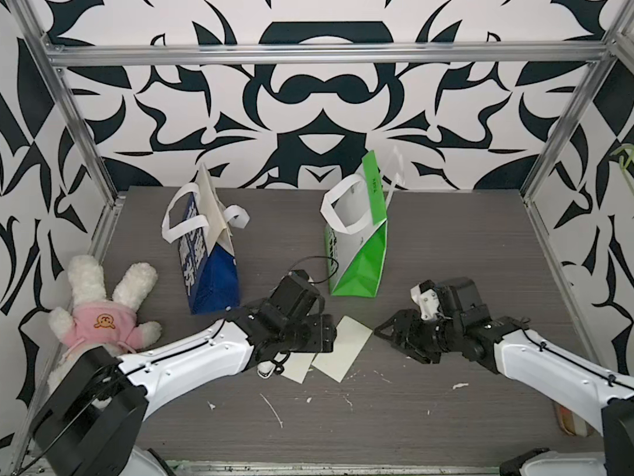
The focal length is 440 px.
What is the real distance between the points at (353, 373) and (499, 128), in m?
0.716
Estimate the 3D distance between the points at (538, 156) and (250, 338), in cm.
98.1
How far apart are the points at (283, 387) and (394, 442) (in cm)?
23.5
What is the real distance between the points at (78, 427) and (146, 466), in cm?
15.9
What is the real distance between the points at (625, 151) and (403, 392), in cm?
67.2
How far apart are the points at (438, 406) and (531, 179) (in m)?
0.712
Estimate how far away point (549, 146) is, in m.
1.135
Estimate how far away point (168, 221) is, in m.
0.925
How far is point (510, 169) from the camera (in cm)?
121.6
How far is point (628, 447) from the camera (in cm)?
43.2
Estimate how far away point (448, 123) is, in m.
1.111
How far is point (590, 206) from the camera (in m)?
1.020
